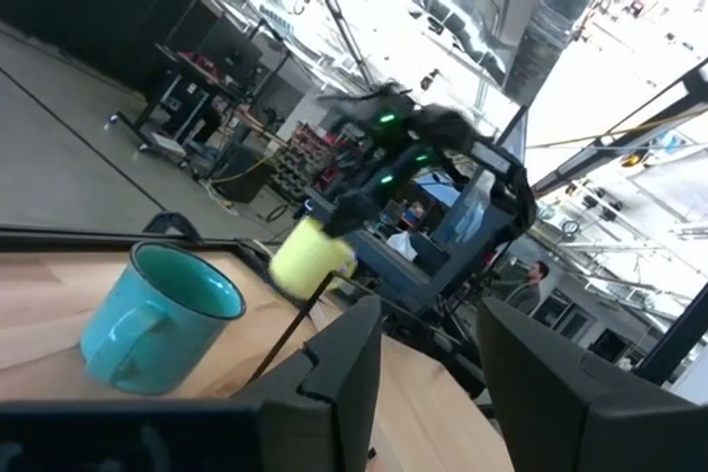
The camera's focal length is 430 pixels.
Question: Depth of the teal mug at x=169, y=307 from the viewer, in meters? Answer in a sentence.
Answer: Measured from the camera, the teal mug at x=169, y=307 is 0.329 meters away.

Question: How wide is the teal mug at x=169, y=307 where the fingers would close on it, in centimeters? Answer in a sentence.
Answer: A grasp on the teal mug at x=169, y=307 requires a jaw opening of about 9.1 centimeters.

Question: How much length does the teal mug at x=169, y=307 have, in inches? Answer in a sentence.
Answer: Based on the photo, the length of the teal mug at x=169, y=307 is estimated at 5.3 inches.

